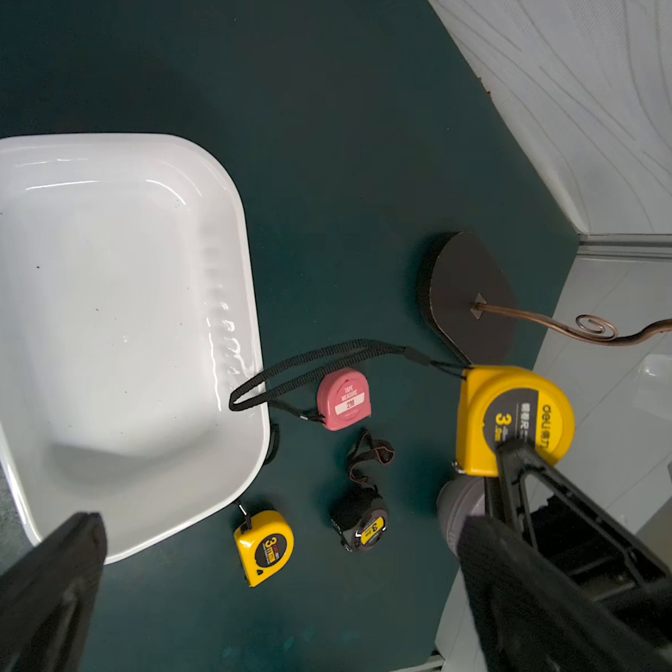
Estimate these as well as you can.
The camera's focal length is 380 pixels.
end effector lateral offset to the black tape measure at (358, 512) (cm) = right by 8
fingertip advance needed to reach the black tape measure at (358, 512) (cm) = 22
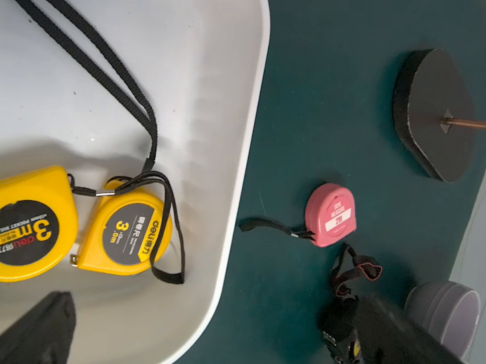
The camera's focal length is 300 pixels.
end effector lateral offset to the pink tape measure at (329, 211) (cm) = right by 11
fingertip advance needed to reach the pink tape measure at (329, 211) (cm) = 18
